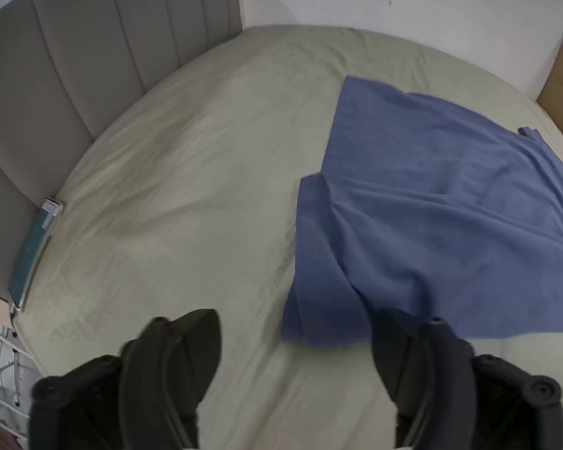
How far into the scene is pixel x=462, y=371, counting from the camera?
about 1.6 in
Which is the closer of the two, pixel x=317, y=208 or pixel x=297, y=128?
pixel x=317, y=208
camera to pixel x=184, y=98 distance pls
about 12.1 in
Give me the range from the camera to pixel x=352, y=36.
about 20.2 in
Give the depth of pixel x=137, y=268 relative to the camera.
about 6.4 in
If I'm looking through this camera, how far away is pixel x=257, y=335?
about 5.2 in
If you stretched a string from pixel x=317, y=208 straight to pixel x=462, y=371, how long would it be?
about 6.0 in
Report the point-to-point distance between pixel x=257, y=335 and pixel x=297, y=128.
about 8.5 in
